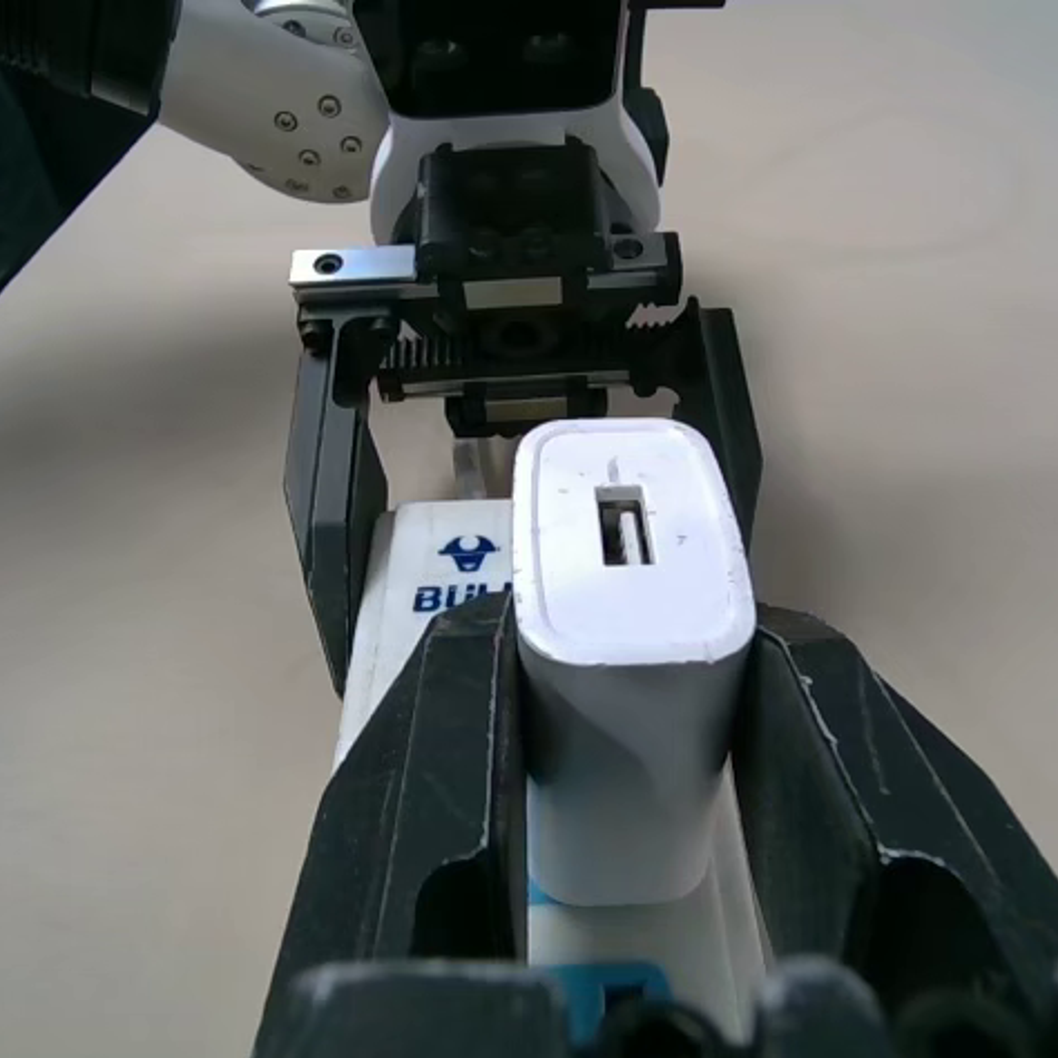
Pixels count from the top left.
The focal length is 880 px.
| max dimension of the charger | 5.9 cm. |
| estimated width of the charger | 2.0 cm. |
| depth to the charger | 8.3 cm. |
